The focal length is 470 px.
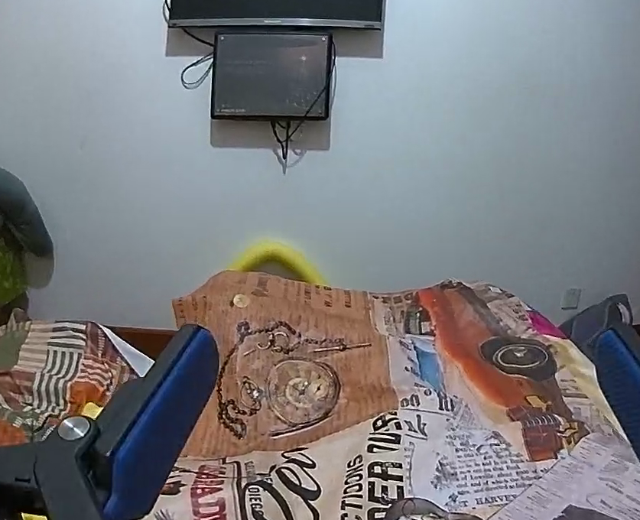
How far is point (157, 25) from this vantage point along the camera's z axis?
1.44 meters

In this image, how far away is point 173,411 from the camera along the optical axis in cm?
9.9

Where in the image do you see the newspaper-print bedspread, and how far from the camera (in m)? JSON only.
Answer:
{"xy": [330, 440], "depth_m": 0.597}

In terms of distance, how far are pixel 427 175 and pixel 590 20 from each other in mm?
932

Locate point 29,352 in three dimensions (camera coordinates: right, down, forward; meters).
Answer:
(-0.753, 0.255, 1.024)

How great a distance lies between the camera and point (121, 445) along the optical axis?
79 millimetres

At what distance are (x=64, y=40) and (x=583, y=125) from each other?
2.03 metres

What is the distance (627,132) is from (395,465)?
1.75 m

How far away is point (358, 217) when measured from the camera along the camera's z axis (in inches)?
65.24

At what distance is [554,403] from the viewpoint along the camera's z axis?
28.58 inches

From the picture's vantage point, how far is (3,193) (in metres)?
1.37

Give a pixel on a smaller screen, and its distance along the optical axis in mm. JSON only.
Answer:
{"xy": [271, 74], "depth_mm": 1433}

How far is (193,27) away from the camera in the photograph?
1405 mm

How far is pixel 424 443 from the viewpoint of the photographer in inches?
21.61

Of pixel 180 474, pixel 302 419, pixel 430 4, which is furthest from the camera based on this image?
pixel 430 4

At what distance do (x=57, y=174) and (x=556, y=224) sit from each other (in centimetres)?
195.0

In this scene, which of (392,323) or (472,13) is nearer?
(392,323)

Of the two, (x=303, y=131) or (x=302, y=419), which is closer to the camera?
(x=302, y=419)

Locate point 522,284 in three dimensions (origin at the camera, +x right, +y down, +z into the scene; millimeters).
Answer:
(804, 114, 1762)
